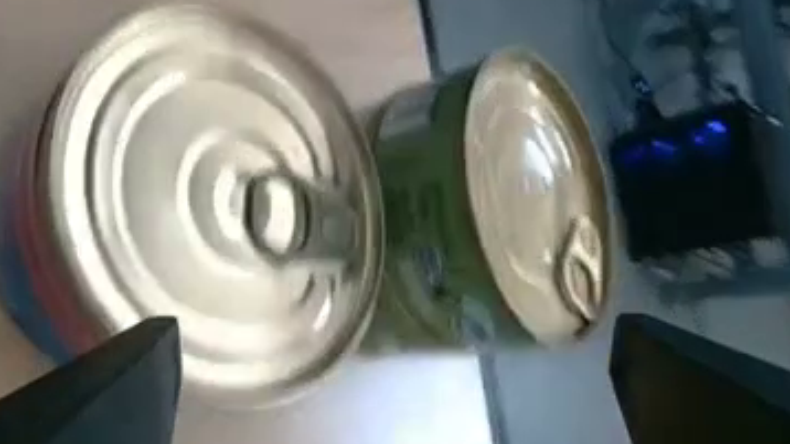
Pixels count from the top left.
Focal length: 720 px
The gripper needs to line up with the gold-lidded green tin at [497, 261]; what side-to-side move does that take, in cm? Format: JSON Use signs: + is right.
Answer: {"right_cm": 2.9}
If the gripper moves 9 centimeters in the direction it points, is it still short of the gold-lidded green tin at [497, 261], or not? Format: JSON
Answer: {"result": false}
